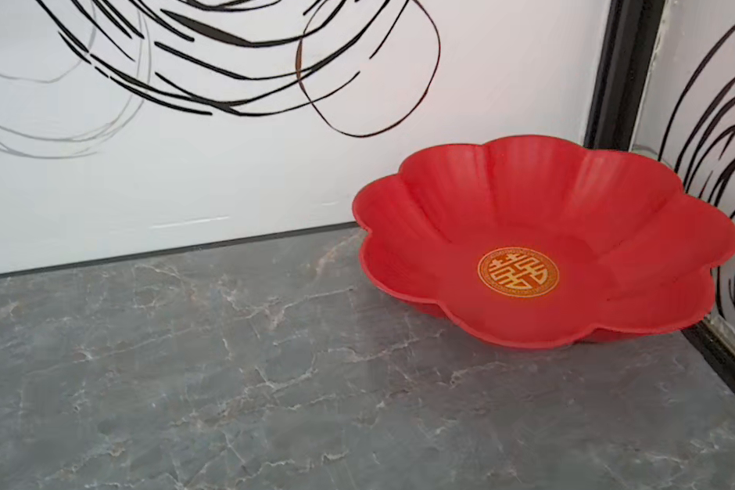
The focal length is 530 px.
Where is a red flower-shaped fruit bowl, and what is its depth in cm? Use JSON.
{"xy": [550, 241], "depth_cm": 43.6}
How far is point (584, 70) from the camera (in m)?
0.46
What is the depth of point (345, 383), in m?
0.34
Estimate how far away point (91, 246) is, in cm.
51.2
